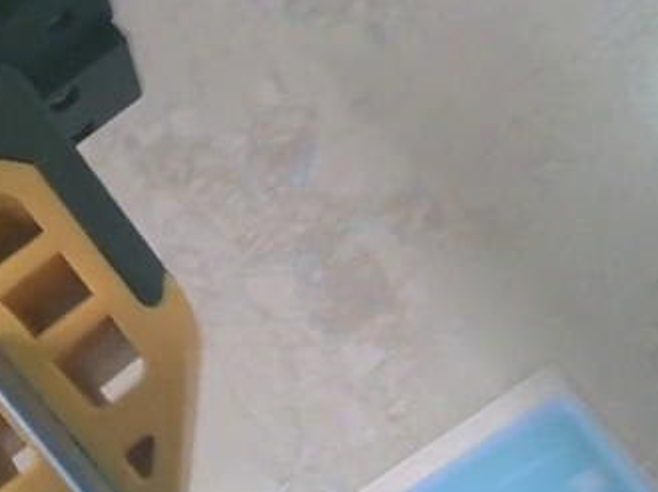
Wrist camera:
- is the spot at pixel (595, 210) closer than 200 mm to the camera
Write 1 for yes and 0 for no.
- 0
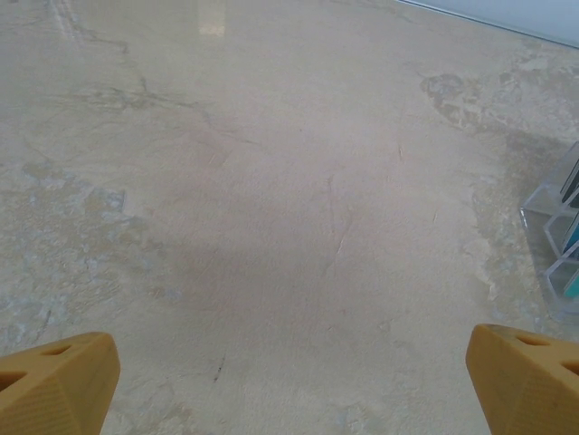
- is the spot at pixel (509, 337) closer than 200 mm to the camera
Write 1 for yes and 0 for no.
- 1
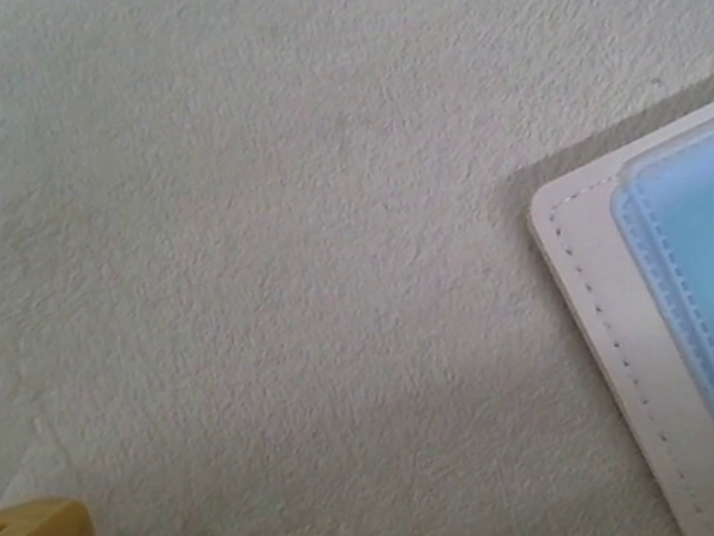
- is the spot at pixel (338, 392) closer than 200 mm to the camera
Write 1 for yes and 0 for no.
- 1
